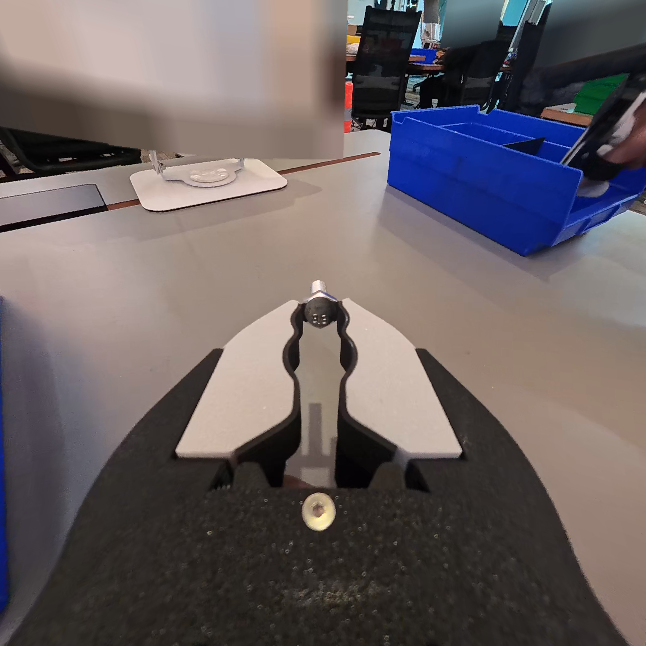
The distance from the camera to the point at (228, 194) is 0.418 meters.
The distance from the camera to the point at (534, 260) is 0.337 meters.
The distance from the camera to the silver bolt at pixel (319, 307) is 0.129 meters.
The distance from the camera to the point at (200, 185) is 0.428 meters.
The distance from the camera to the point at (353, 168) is 0.534 meters.
